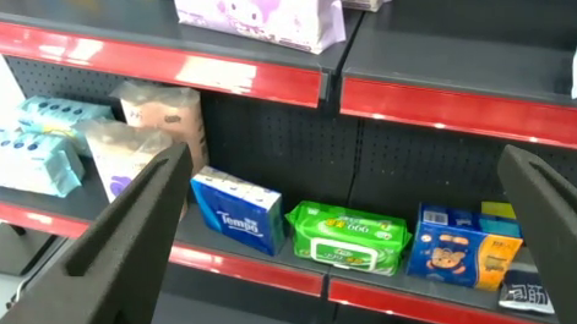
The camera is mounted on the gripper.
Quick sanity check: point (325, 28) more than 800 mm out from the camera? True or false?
False
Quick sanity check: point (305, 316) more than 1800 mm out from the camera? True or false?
False
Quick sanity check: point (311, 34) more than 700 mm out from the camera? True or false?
False
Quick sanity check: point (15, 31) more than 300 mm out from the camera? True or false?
True
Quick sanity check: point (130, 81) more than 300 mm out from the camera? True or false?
True
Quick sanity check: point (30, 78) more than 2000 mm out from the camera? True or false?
False
